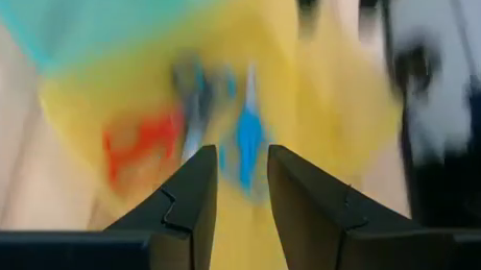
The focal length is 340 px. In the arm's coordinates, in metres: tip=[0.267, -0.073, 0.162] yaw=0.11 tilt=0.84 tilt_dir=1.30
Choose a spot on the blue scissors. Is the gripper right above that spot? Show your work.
Blue scissors: at (242, 167)
Spot straight below the gripper: (138, 209)
Gap right in the image ≈ 0.091 m
Gap up in the image ≈ 0.041 m
Image right, in the arm's axes = (cos(yaw), sin(yaw)) = (cos(0.11), sin(0.11)) = (0.994, 0.110)
Image up, in the arm's axes = (-sin(yaw), cos(yaw)) = (-0.110, 0.994)
Move = gap right × image right + gap up × image up = 0.091 × (0.994, 0.110) + 0.041 × (-0.110, 0.994) = (0.086, 0.051) m
New position = tip + move = (0.267, -0.073) + (0.086, 0.051) = (0.353, -0.022) m
Length of the move = √(0.086² + 0.051²) = 0.100 m
Lined up (within 0.02 m)? 0.100 ≥ 0.02, so no
